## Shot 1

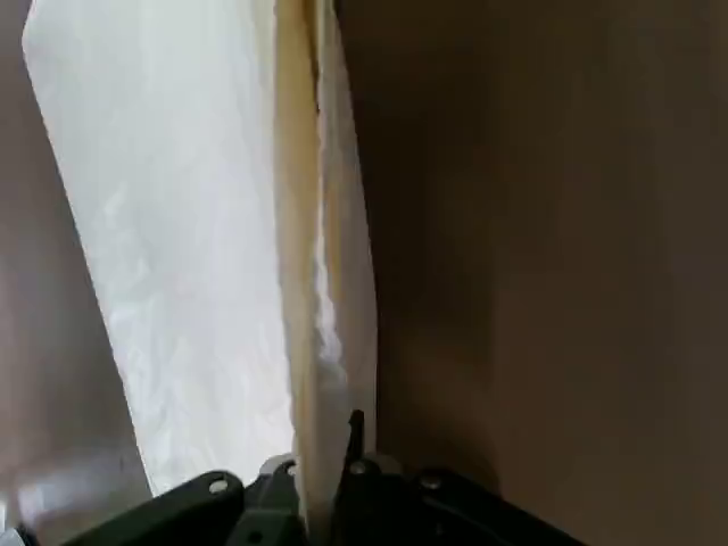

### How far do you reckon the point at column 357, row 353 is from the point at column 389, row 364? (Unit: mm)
51

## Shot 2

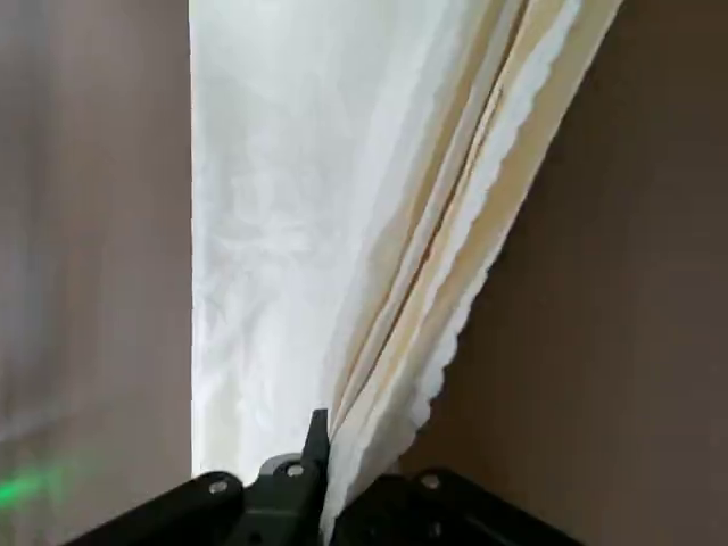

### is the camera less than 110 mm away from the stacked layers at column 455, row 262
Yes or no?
no

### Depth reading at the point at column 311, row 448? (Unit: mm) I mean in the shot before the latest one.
123

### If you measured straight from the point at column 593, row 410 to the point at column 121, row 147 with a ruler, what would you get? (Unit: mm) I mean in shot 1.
313

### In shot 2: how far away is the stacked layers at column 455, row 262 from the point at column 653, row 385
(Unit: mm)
104

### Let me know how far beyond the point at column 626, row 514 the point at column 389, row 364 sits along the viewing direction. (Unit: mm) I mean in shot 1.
49

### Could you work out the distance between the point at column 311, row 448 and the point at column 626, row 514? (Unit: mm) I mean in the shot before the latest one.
117

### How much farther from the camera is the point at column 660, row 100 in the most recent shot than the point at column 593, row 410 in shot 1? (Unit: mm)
32

